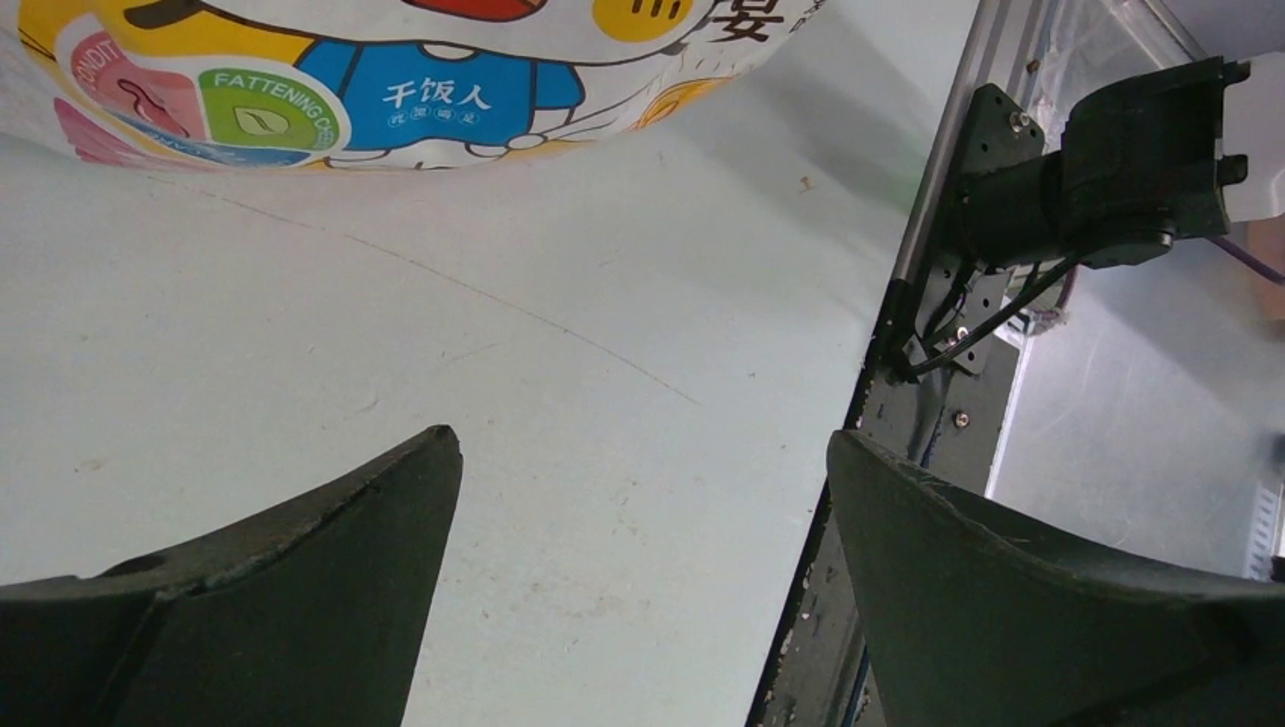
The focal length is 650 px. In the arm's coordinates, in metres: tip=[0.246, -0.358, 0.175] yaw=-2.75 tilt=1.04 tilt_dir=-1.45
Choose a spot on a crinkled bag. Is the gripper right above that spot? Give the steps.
Crinkled bag: pixel (149, 84)
Spot straight below the gripper: (487, 434)
Error right in the picture ≈ -0.103 m
Error up in the picture ≈ 0.078 m
Picture right, in the arm's axes = (cos(yaw), sin(yaw)) = (cos(-2.75), sin(-2.75)) = (-0.924, -0.382)
Picture up, in the arm's axes = (-sin(yaw), cos(yaw)) = (0.382, -0.924)
Move = error right × picture right + error up × picture up = -0.103 × (-0.924, -0.382) + 0.078 × (0.382, -0.924) = (0.125, -0.033) m
Goal = tip + move = (0.246, -0.358) + (0.125, -0.033) = (0.371, -0.391) m
Length of the move = √(0.125² + (-0.033)²) = 0.129 m
Lined up (within 0.02 m)? 0.129 ≥ 0.02, so no
